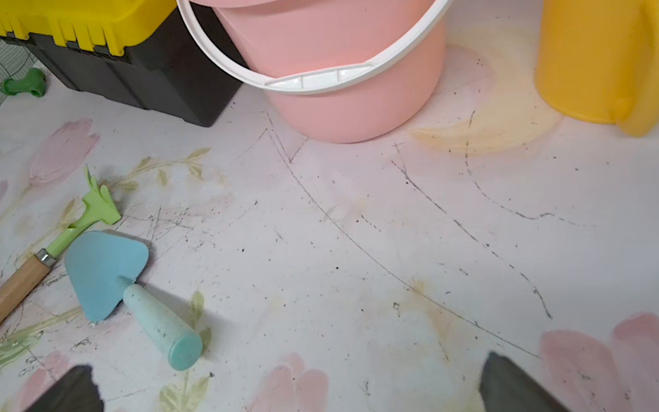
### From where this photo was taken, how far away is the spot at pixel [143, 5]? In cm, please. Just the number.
31.6

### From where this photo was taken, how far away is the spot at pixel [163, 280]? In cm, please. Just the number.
36.2

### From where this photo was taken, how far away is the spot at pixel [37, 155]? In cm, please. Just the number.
52.0

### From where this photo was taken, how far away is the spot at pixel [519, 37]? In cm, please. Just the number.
38.7

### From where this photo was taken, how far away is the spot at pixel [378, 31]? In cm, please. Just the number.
26.1

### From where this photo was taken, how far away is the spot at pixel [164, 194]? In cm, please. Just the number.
41.4

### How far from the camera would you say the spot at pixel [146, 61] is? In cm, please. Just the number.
34.3

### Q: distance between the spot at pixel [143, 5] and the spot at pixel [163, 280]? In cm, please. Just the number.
22.6

